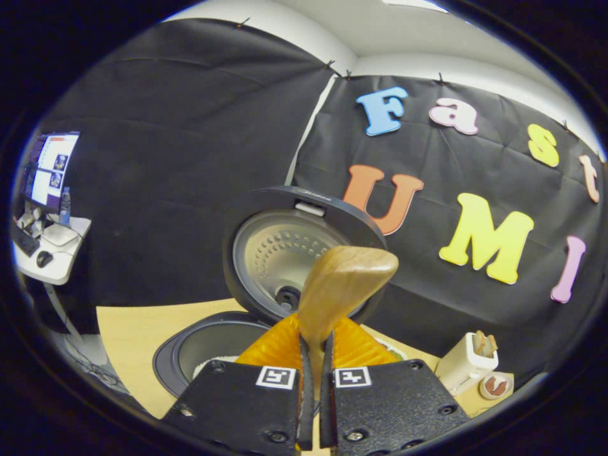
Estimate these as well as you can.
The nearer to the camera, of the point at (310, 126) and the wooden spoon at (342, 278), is the wooden spoon at (342, 278).
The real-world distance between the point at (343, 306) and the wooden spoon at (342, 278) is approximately 2 cm.
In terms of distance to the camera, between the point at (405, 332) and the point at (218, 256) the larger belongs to the point at (218, 256).
